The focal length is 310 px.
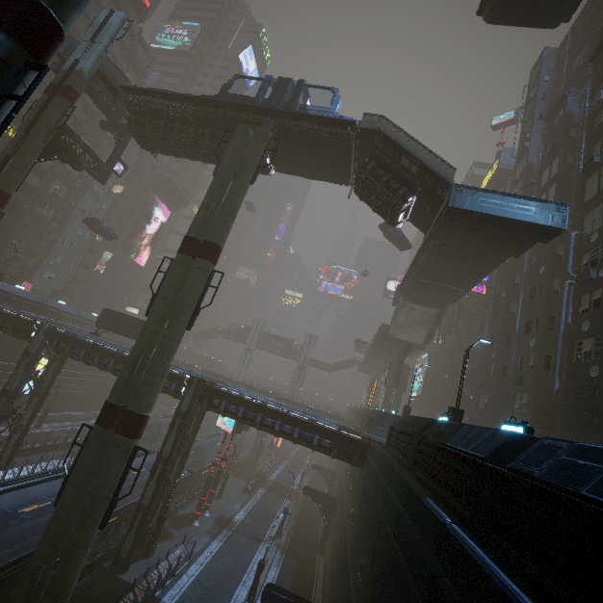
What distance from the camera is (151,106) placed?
901 inches

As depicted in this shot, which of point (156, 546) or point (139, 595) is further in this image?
point (156, 546)

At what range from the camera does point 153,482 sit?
20213mm

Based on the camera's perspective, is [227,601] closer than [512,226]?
No

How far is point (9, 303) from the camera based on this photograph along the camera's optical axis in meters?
34.4

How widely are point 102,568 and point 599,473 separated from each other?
25.4m

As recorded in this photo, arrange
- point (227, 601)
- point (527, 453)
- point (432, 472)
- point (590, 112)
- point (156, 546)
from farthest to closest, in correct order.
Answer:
point (590, 112), point (156, 546), point (227, 601), point (432, 472), point (527, 453)

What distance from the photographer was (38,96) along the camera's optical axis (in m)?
39.0

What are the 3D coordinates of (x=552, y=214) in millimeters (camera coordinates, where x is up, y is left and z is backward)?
(4676, -13452, -16634)

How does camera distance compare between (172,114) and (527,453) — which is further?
(172,114)

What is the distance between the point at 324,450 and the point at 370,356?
39.4 m

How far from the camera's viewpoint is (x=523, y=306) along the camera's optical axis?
25.9m

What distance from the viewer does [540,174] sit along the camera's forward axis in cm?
2972

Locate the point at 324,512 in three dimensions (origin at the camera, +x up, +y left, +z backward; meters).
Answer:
(-20.53, -2.19, -29.89)

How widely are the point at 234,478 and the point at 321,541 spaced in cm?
1631

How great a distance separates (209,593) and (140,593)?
459 centimetres

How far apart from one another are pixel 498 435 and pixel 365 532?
9958mm

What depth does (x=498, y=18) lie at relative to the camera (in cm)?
2138

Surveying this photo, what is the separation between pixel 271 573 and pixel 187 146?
3343cm

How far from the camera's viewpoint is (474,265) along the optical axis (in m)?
23.3

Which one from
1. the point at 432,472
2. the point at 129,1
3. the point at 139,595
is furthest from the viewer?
the point at 129,1

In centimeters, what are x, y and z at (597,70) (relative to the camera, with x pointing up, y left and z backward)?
(1857, -2384, -2503)

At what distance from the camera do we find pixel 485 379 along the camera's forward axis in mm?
29013
